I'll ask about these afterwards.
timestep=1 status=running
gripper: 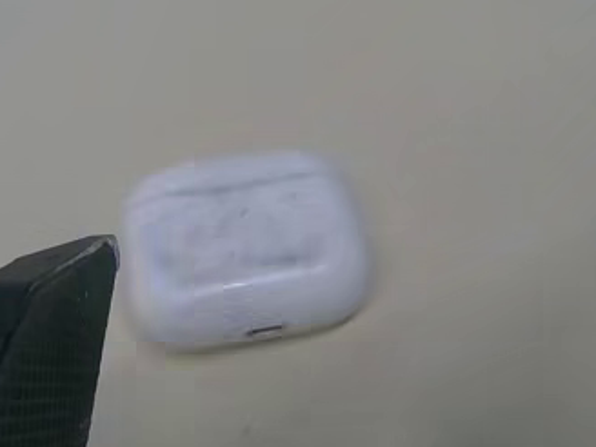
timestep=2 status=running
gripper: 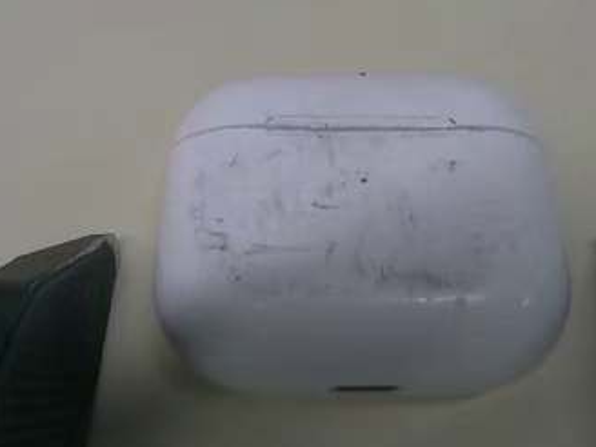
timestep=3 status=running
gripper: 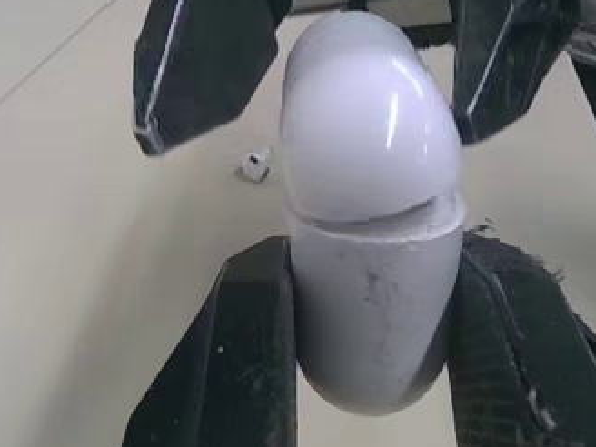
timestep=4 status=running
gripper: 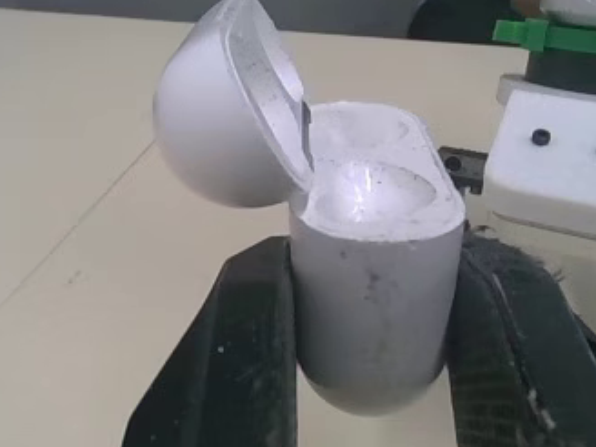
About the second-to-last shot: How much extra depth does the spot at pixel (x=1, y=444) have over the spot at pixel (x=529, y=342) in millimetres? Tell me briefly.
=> The gap is 177 mm.
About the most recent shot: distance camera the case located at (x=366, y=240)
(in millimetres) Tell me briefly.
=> I'd say 76 mm.
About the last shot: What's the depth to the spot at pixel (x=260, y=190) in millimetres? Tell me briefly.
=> Close to 85 mm.
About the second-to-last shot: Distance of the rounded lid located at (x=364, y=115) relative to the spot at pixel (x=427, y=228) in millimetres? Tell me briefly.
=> I'd say 14 mm.
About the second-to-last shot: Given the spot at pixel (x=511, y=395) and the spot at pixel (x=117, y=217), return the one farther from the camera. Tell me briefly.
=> The spot at pixel (x=117, y=217) is deeper.
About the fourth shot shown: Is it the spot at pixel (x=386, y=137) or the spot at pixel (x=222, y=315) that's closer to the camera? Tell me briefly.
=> The spot at pixel (x=222, y=315) is closer.
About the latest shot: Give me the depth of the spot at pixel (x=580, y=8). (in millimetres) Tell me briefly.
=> Roughly 235 mm.
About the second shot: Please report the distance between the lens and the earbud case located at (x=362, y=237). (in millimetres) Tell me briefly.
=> It's roughly 82 mm from the lens.
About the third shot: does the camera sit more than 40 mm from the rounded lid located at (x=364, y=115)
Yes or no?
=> Yes
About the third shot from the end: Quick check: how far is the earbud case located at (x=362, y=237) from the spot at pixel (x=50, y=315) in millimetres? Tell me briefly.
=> The distance is about 35 mm.
